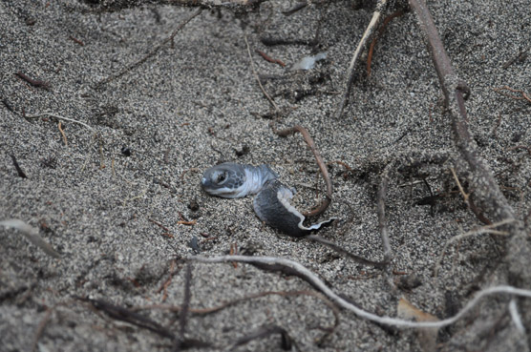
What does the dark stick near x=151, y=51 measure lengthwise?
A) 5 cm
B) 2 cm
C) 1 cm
A) 5 cm
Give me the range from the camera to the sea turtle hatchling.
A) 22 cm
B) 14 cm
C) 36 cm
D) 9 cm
A) 22 cm
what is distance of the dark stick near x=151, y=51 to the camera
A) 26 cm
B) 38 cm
A) 26 cm
